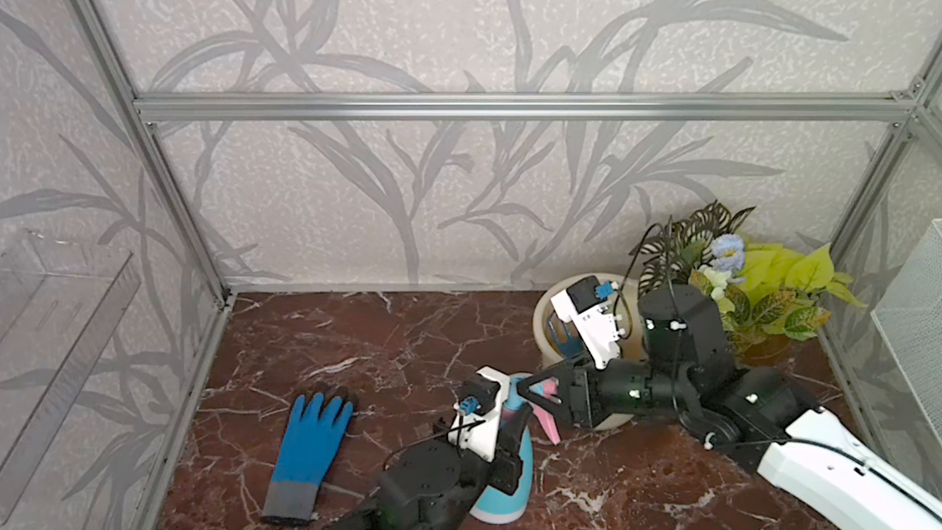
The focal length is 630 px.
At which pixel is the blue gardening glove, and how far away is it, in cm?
(315, 432), 100.9 cm
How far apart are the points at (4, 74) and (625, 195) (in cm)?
89.9
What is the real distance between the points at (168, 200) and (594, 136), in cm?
72.5
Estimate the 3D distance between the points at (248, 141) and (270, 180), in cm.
8.0
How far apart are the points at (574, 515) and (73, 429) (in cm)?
71.7
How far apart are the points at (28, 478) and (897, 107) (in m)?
1.227
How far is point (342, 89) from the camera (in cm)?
96.1
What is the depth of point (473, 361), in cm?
113.3
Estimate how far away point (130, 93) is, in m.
0.937
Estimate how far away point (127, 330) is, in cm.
98.7
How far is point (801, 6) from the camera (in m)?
0.878
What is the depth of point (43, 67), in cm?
80.2
